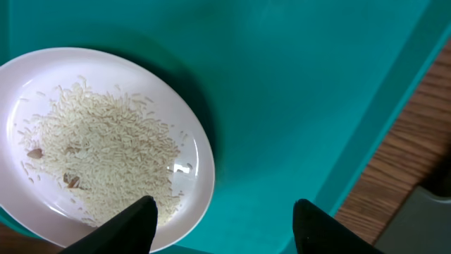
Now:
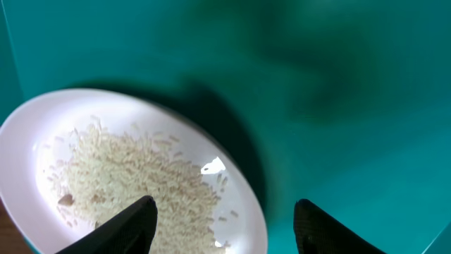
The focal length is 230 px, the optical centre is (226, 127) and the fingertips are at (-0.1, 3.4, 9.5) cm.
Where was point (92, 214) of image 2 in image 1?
[61, 166]
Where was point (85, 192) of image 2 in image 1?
[58, 144]
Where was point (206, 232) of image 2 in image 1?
[165, 182]
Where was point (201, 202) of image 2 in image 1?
[164, 154]
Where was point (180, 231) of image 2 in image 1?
[143, 179]
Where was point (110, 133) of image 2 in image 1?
[93, 92]
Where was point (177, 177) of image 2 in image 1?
[147, 132]
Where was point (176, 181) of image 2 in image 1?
[146, 135]
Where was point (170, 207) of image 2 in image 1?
[139, 157]
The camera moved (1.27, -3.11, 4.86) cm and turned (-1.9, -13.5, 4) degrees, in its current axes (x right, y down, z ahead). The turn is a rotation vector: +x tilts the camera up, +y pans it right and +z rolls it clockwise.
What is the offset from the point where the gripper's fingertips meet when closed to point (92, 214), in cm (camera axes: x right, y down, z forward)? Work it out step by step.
In image 1: (61, 166)
Lens distortion: small
Corrected for the turn = (61, 166) rotated by (1.9, 13.5, -4) degrees = (135, 162)
Parallax in y = 162 - 214 = -52 px
Pixels from centre = 162 - 127 = 35 px
Depth = (focal length * move down - pixels from centre * move ahead) / parallax = (230 * (-3.11) - 35 * 4.86) / (-52) = (-715.3 - 170.1) / (-52) = -885.4 / (-52) = 17.0 cm
Right of the camera = (x - centre x) * depth / focal length = (92 - 226) * 17.0 / 230 = -9.9 cm
Down from the camera = (y - centre y) * depth / focal length = (214 - 127) * 17.0 / 230 = 6.4 cm
From the fingertips = (right, down, depth) - fingertips = (-9.9, 6.4, 17.0) - (-0.1, 3.4, 9.5) = (-9.8, 3.0, 7.5) cm
Between the fingers? no
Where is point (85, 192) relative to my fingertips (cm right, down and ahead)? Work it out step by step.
In image 1: (58, 144)
Lens distortion: small
Corrected for the turn = (58, 144) rotated by (1.9, 13.5, -4) degrees = (131, 143)
Parallax in y = 143 - 192 = -49 px
Pixels from centre = 143 - 127 = 16 px
Depth = (focal length * move down - pixels from centre * move ahead) / parallax = (230 * (-3.11) - 16 * 4.86) / (-49) = (-715.3 - 77.76) / (-49) = -793.06 / (-49) = 16.2 cm
Right of the camera = (x - centre x) * depth / focal length = (85 - 226) * 16.2 / 230 = -9.9 cm
Down from the camera = (y - centre y) * depth / focal length = (192 - 127) * 16.2 / 230 = 4.6 cm
From the fingertips = (right, down, depth) - fingertips = (-9.9, 4.6, 16.2) - (-0.1, 3.4, 9.5) = (-9.8, 1.2, 6.7) cm
Between the fingers? no
